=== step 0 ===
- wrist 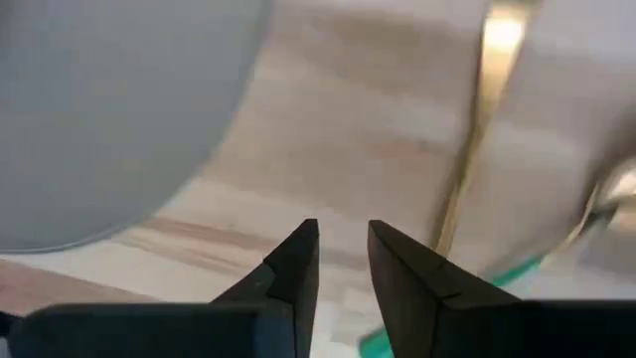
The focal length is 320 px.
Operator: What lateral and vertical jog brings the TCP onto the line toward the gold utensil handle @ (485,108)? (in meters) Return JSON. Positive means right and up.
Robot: {"right_m": 0.059, "up_m": 0.036}
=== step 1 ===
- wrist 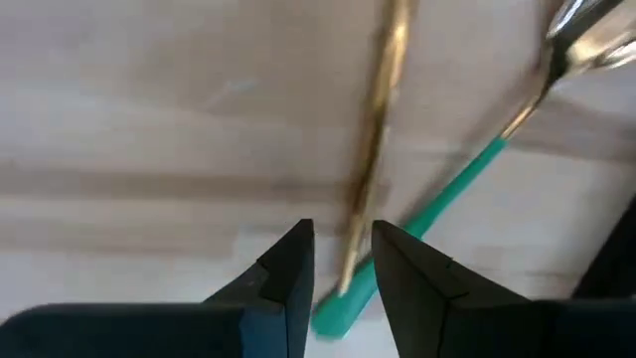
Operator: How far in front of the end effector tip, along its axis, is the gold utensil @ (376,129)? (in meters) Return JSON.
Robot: {"estimate_m": 0.022}
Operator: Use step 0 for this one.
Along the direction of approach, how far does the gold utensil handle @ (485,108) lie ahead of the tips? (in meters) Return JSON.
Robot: {"estimate_m": 0.038}
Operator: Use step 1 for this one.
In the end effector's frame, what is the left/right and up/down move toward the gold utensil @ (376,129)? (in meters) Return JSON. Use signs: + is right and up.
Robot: {"right_m": 0.011, "up_m": 0.031}
